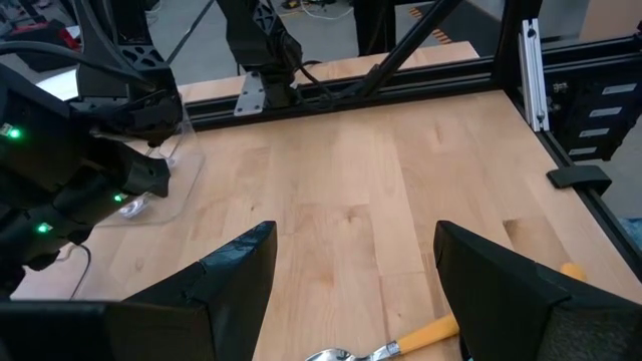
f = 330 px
- quick q: the orange-handled spoon @ (421, 336) farther from cam than pixel (580, 171)? Yes or no?
- no
- Quick one: pixel (558, 79) nearer the lens than pixel (489, 331)? Yes or no?
- no
- Find the depth of pixel (254, 196). Use cm. Tell me briefly.
- Maybe 44.4 cm.
- Is the camera more than 490 cm away from pixel (23, 21)? Yes or no?
- no
- For this image, determine the depth of pixel (235, 217). Use cm. Answer in a sentence.
- I'd estimate 42.2 cm.
